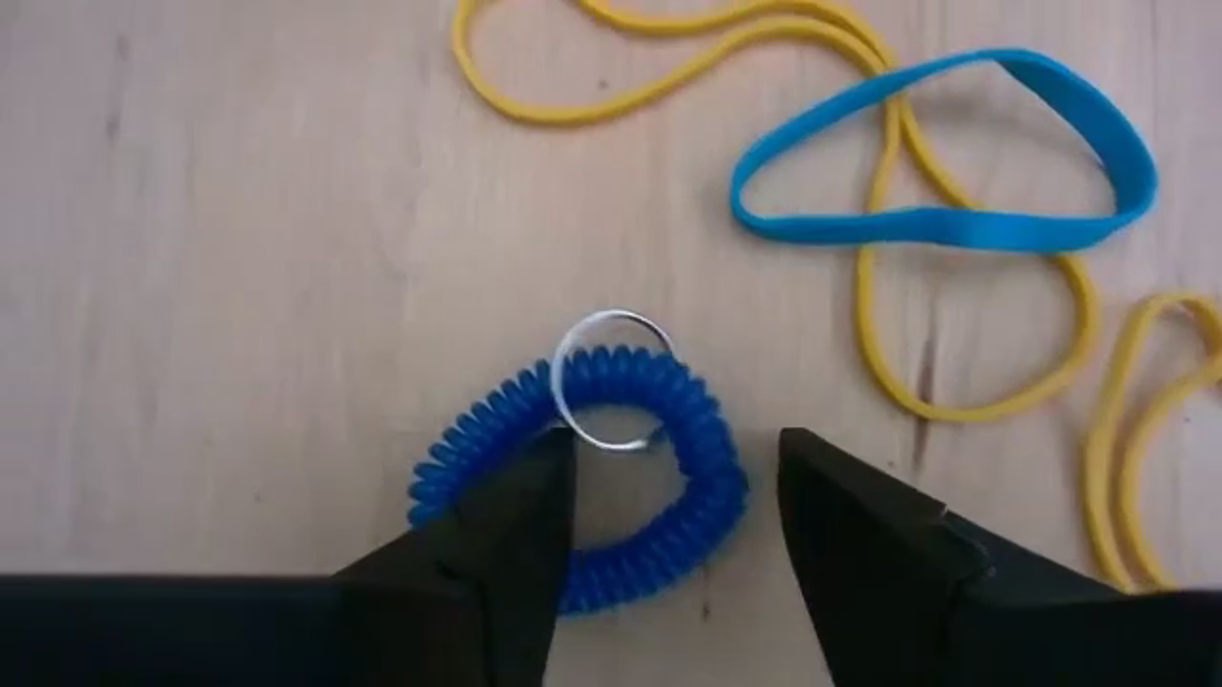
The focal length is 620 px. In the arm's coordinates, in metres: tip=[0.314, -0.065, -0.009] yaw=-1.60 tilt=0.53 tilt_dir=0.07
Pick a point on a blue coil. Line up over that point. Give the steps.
Blue coil: pixel (621, 571)
Going straight down, the gripper lands at: (673, 457)
Gap right in the image ≈ -0.008 m
Gap up in the image ≈ -0.018 m
Image right, in the arm's axes = (cos(yaw), sin(yaw)) = (cos(-1.60), sin(-1.60)) = (-0.029, -1.000)
Image up, in the arm's axes = (-sin(yaw), cos(yaw)) = (1.000, -0.029)
Move = gap right * image right + gap up * image up = -0.008 * (-0.029, -1.000) + (-0.018) * (1.000, -0.029) = (-0.018, 0.009) m
New position = tip + move = (0.314, -0.065) + (-0.018, 0.009) = (0.296, -0.056) m
Distance to move = sqrt((-0.018)^2 + 0.009^2) = 0.02012 m
Lined up before moving (within 0.02 m)? 0.02012 >= 0.02, so no
